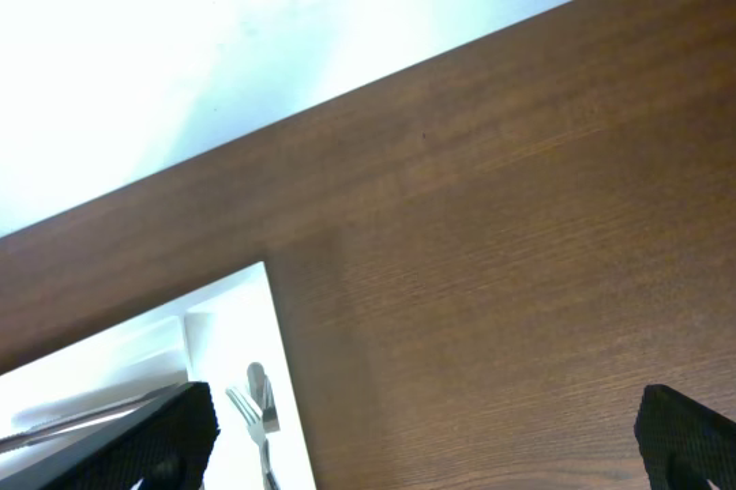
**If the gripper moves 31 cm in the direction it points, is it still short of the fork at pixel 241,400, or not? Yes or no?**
no

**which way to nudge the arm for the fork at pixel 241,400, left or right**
left

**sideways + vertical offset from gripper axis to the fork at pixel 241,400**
left 16.9 cm, then down 23.4 cm

